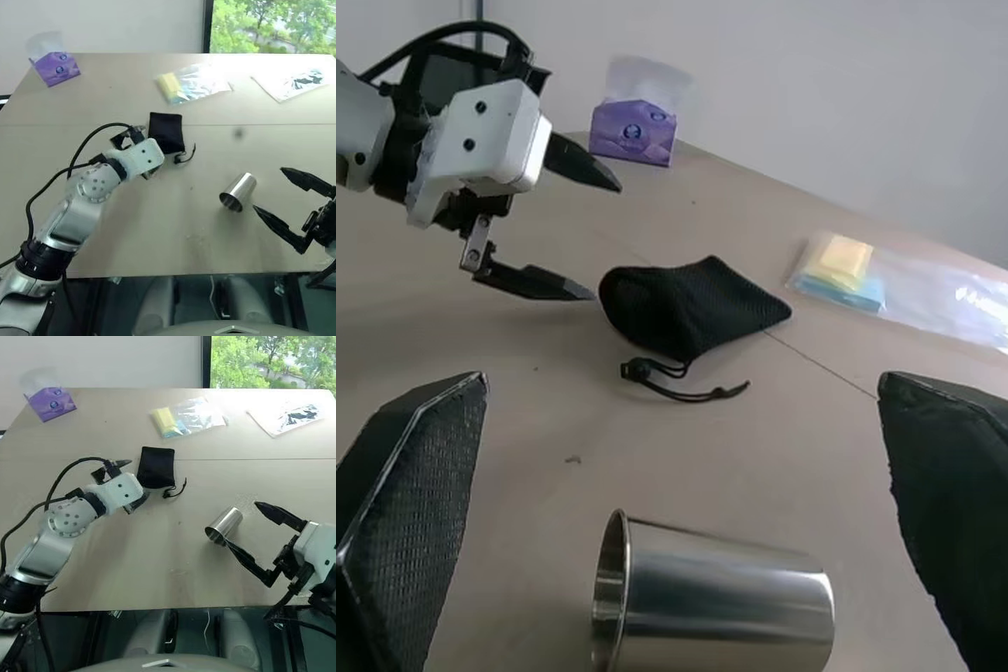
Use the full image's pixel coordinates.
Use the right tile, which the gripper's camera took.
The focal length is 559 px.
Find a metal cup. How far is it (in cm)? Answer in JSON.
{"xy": [714, 605], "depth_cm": 18.9}
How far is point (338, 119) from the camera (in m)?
0.265
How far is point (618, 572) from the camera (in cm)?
21.8
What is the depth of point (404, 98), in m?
0.285
